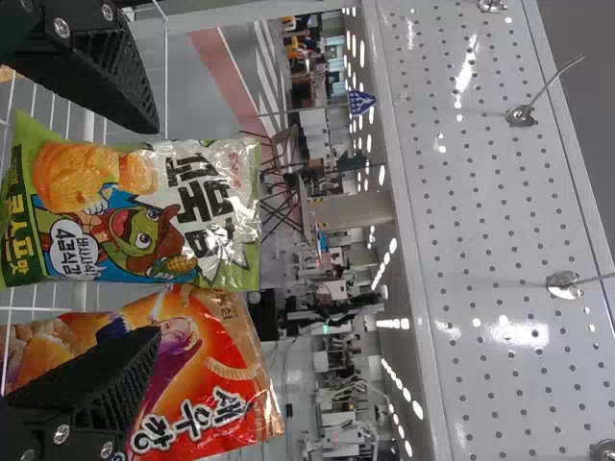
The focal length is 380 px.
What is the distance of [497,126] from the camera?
390 millimetres

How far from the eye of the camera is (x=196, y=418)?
0.311 m

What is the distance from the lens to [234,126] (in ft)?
14.652

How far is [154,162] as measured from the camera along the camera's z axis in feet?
1.146

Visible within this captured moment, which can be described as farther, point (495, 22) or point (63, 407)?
point (495, 22)

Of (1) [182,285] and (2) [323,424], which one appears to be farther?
(2) [323,424]

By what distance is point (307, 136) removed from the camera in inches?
235.83

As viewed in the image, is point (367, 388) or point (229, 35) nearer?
point (229, 35)

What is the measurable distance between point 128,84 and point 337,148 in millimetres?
6372

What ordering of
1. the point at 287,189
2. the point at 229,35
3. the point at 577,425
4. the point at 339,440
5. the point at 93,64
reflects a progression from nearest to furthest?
1. the point at 93,64
2. the point at 577,425
3. the point at 229,35
4. the point at 287,189
5. the point at 339,440

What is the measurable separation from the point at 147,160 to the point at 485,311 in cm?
34.3

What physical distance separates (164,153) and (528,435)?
0.414 meters

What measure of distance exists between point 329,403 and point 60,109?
261.54 inches

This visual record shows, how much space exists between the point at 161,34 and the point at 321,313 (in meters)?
4.096

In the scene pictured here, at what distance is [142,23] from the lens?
0.465 metres

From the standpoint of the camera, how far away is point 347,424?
6138mm

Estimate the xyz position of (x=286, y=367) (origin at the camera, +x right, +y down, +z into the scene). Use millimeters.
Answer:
(-343, 1913, 5179)

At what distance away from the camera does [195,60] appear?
353.7 cm

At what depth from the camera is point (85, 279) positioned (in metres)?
0.317

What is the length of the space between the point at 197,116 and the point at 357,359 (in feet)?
15.189

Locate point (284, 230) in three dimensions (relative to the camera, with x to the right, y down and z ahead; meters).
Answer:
(-0.396, 0.040, 5.586)

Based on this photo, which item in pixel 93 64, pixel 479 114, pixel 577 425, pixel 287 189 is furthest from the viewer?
pixel 287 189

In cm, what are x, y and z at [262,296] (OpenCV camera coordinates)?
(-54.1, 75.4, 418.8)
